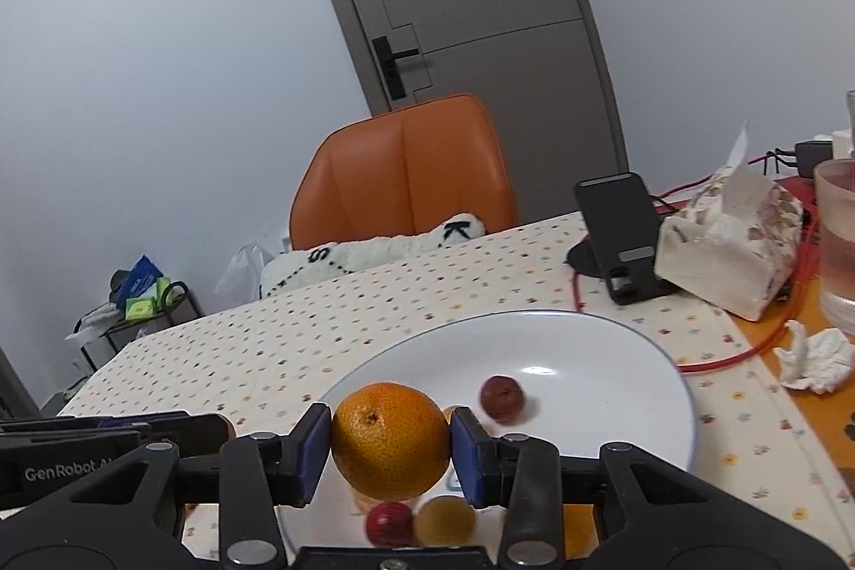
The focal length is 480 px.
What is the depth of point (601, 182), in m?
0.37
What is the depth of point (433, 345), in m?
0.30
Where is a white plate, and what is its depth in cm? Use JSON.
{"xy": [594, 382], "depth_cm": 24.4}
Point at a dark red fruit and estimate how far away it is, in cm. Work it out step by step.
Pixel: (501, 396)
Opposite edges: (485, 381), (519, 415)
Size in the image = √((519 − 485)² + (415 − 381)²) = 48 px
Real size ≈ 2.7 cm
Depth = focal length × real size / size in the image = 480 × 2.7 / 48 = 27.0 cm
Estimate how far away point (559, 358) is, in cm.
26.8
